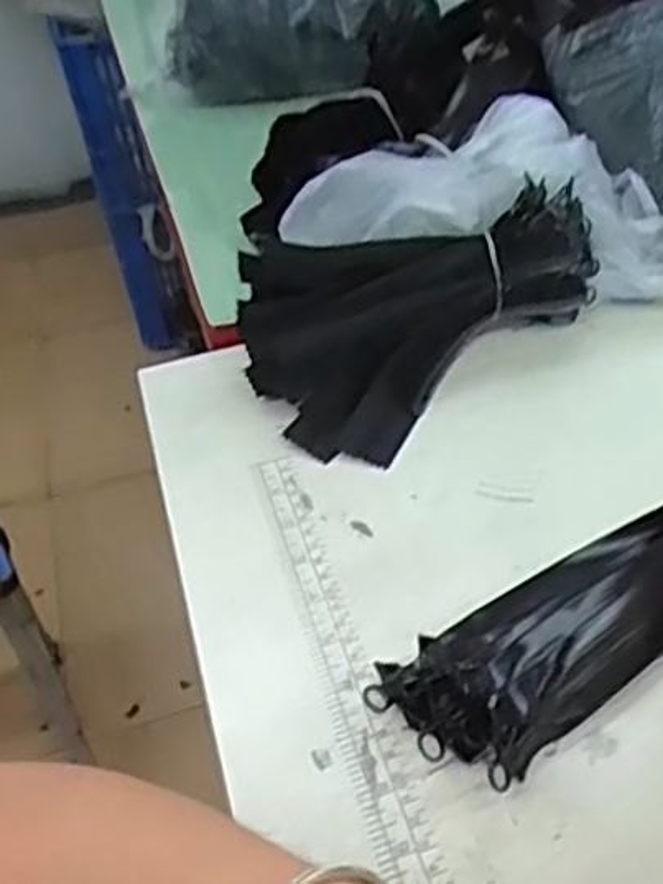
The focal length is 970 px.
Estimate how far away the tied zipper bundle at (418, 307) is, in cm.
56.4
